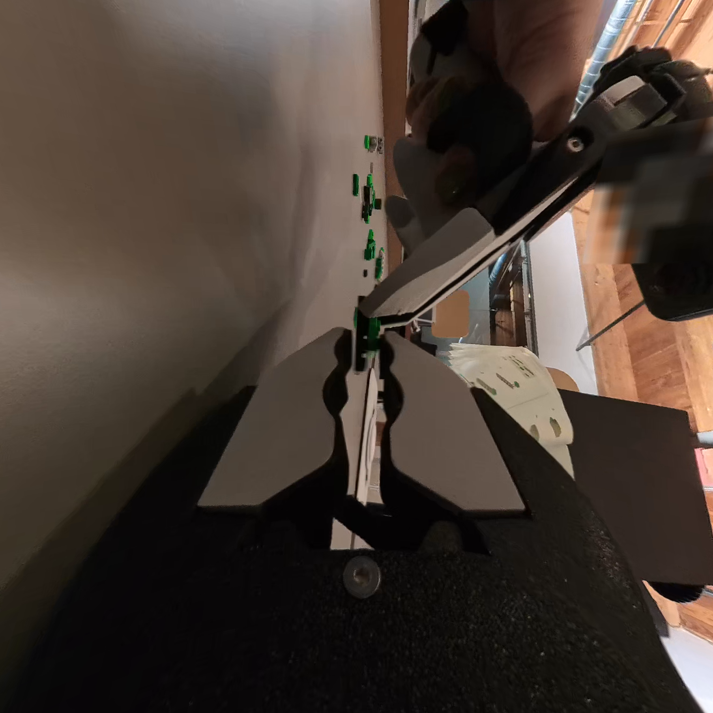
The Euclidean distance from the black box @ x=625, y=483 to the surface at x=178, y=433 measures 0.688 m.
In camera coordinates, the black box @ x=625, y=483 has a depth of 0.517 m.
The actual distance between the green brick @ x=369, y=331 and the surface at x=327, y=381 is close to 0.040 m.
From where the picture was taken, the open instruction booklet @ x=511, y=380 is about 0.502 m away.
